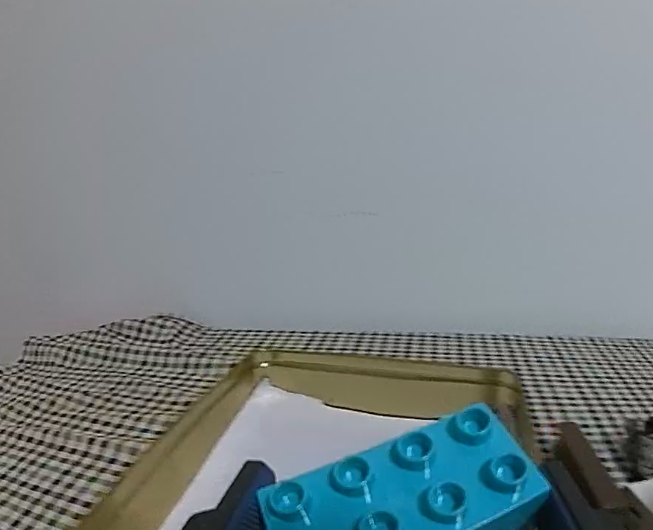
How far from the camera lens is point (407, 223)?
466mm

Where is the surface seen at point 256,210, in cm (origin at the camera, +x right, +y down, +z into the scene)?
(-7.6, -6.0, 48.6)

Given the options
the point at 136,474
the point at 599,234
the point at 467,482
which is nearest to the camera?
the point at 467,482

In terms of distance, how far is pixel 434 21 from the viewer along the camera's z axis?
1.341 ft

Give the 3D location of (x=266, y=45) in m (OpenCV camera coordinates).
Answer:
(-0.069, -0.232, 0.440)

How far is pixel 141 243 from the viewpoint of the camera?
20.26 inches

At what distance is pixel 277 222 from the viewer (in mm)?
486

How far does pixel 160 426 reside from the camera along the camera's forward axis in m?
0.306

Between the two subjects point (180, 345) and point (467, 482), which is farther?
point (180, 345)

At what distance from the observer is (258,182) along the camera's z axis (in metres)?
0.479

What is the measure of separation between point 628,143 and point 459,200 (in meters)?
0.202

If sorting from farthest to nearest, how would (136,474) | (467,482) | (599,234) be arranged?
1. (599,234)
2. (136,474)
3. (467,482)

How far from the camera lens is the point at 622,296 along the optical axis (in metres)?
0.441

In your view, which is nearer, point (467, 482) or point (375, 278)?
point (467, 482)

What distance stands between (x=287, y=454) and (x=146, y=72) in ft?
1.432

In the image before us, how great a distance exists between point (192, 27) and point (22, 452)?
43.5cm

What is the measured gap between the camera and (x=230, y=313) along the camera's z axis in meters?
0.519

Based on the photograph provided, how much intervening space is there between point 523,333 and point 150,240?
0.441m

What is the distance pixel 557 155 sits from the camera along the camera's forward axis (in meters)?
0.422

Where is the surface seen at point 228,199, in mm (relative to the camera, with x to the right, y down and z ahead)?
(-106, -73, 487)

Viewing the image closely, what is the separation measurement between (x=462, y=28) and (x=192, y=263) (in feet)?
1.255

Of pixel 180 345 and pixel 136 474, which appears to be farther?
pixel 180 345

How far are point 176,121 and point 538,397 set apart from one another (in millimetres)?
455
